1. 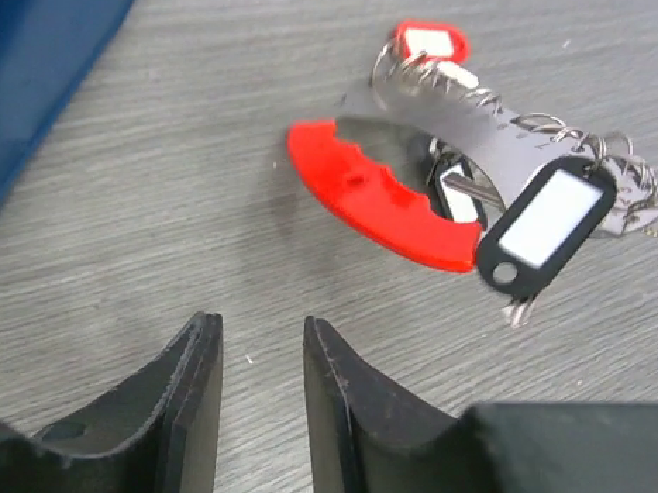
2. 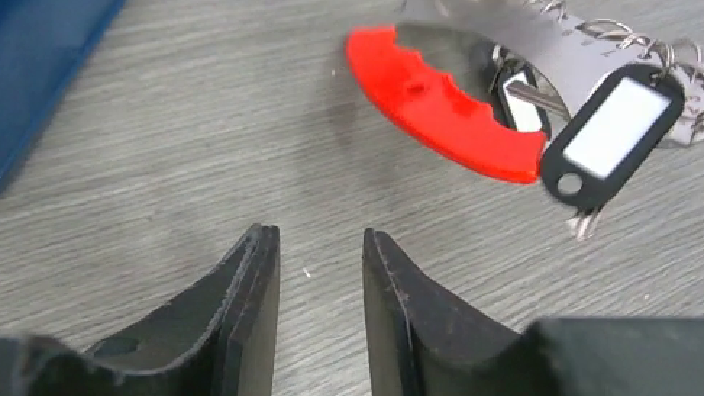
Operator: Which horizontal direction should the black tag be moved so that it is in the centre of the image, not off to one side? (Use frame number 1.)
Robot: left
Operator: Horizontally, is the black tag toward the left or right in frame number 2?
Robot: right
